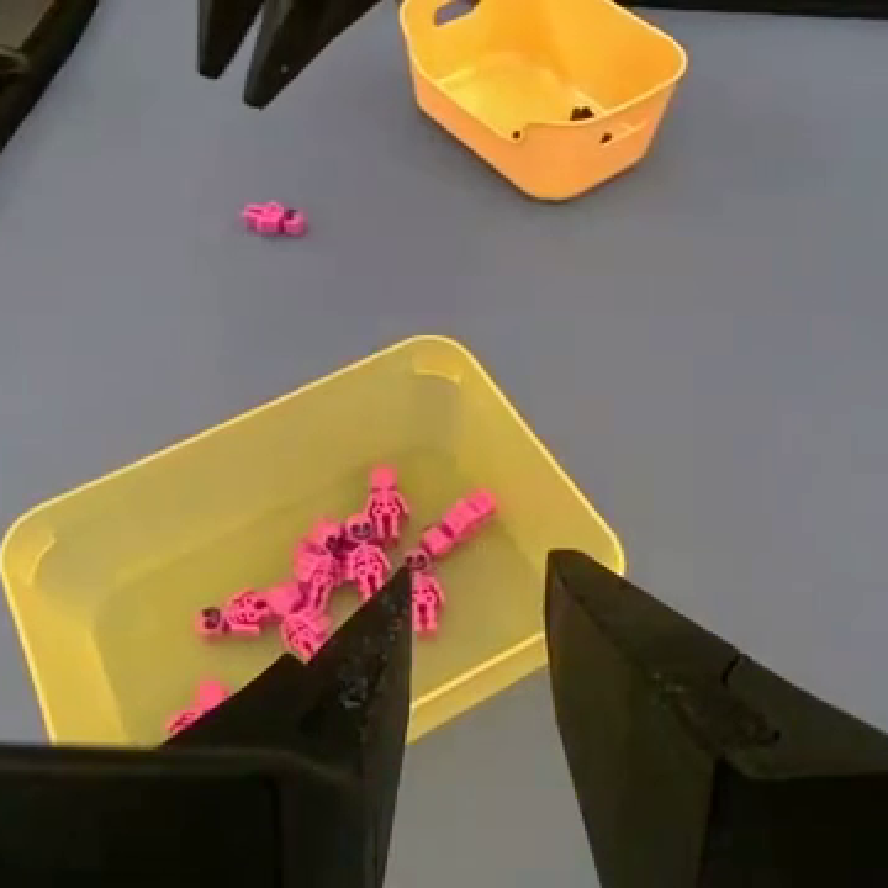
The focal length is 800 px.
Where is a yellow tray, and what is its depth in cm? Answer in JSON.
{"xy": [529, 60], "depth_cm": 51.1}
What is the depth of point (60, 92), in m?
0.531
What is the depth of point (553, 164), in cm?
42.1
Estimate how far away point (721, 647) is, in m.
0.076
